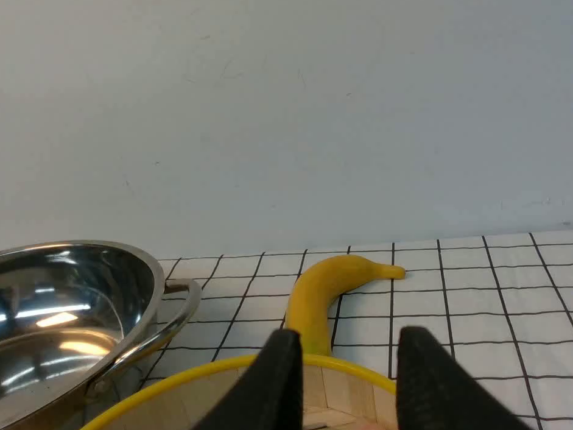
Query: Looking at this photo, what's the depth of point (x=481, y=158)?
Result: 20.9 inches
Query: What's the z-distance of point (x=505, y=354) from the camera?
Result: 15.6 inches
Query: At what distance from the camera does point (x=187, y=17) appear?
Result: 20.2 inches
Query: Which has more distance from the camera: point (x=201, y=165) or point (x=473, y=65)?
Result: point (x=201, y=165)
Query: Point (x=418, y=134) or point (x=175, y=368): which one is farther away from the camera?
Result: point (x=418, y=134)
